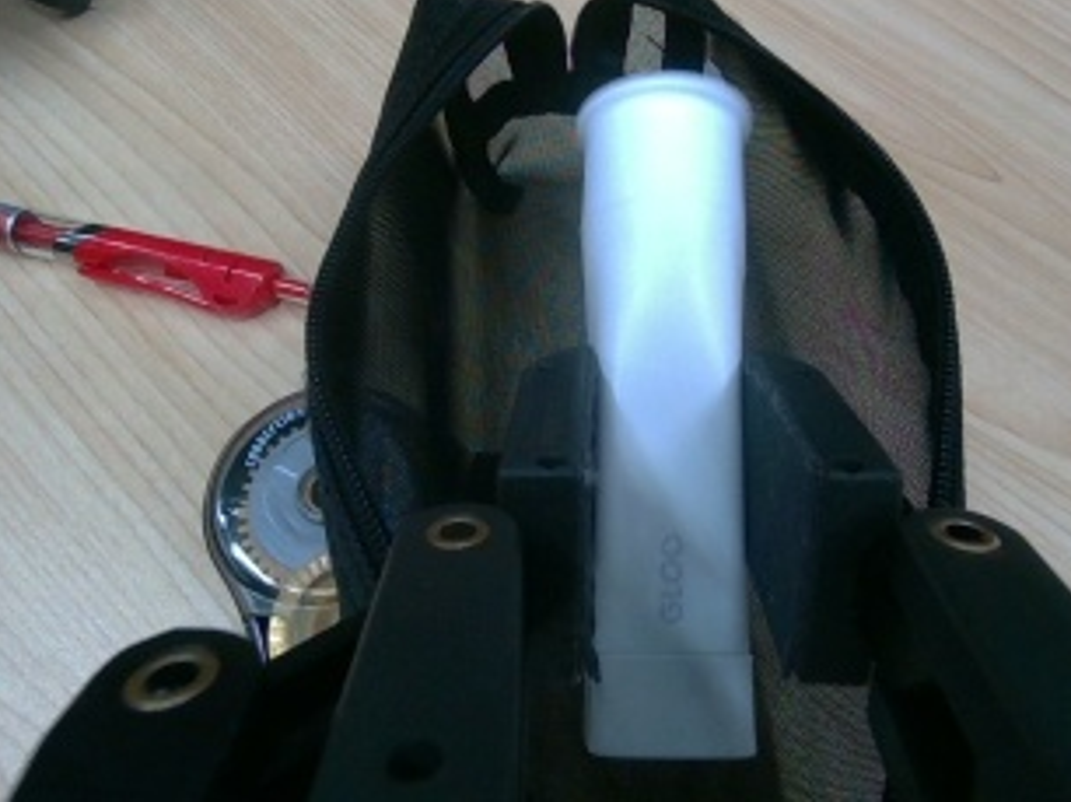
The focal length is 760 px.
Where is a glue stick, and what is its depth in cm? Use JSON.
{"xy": [666, 397], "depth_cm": 10.0}
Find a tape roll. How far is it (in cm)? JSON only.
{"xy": [264, 516], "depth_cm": 15.4}
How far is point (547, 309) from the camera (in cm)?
19.4
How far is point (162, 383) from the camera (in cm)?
17.9
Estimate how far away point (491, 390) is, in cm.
18.1
